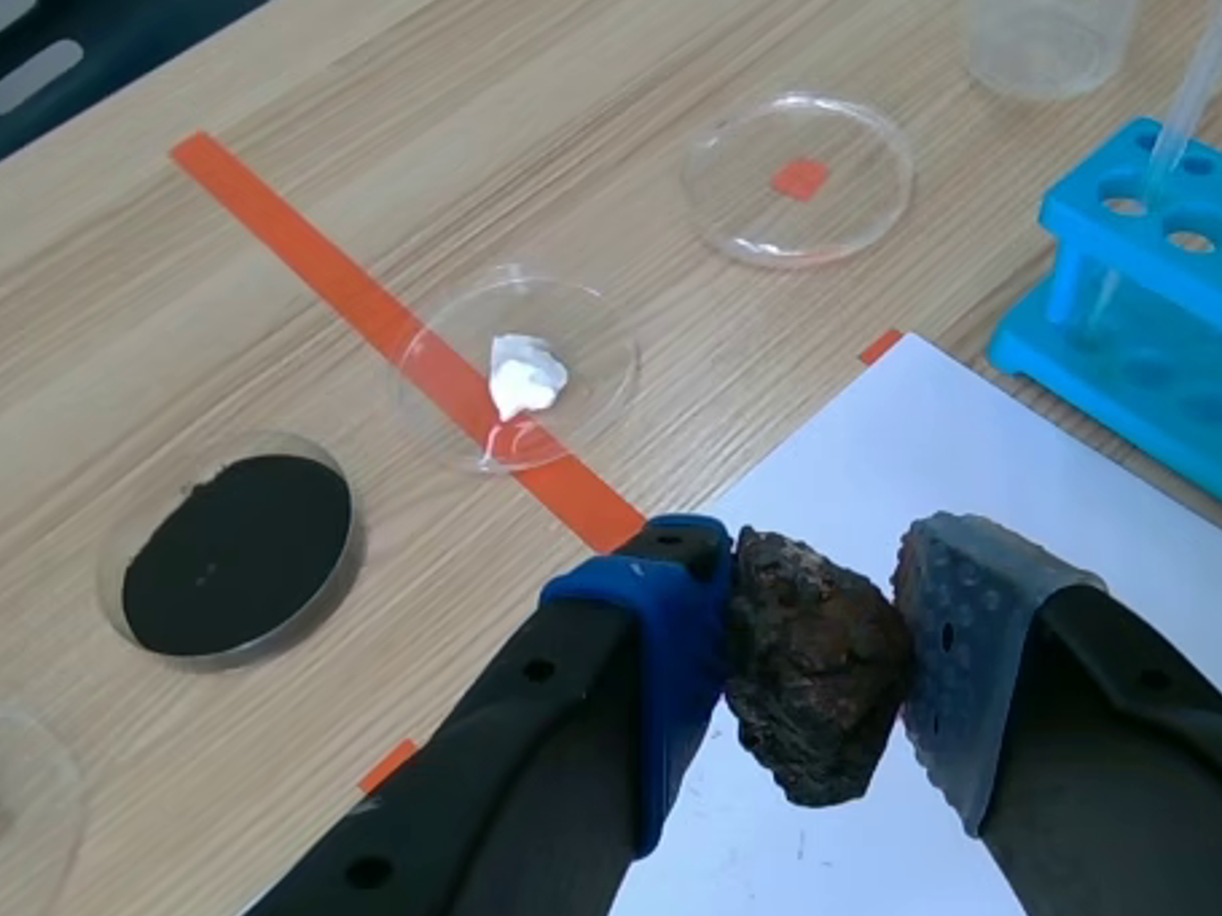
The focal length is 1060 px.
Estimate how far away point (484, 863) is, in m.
0.08
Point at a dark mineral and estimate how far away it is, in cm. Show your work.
Pixel: (823, 654)
Edges: (803, 804), (829, 559)
Size in pixels = √((829 - 803)² + (804 - 559)²) = 246 px
Physical size ≈ 3.5 cm
Depth = focal length · physical size / size in pixels = 1060 · 3.5 / 246 = 15.1 cm
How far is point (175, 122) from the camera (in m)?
0.49
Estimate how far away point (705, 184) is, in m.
0.43
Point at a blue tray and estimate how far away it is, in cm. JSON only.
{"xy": [1185, 288], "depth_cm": 28.7}
